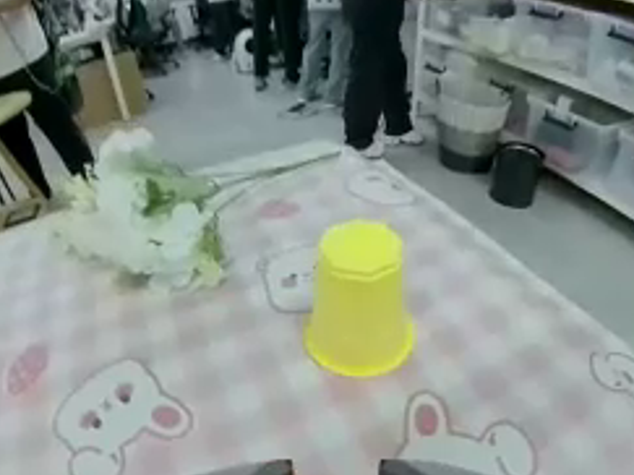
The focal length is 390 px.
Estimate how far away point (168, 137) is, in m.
2.576
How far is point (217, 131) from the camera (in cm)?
259.5
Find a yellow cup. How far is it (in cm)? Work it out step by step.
Pixel: (358, 335)
Edges: (360, 223), (360, 377)
Size in pixels = 377 - 223 = 154 px
Physical size ~ 9.4 cm
Depth = focal length * physical size / size in pixels = 390 * 9.4 / 154 = 23.8 cm
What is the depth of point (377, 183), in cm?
41.6
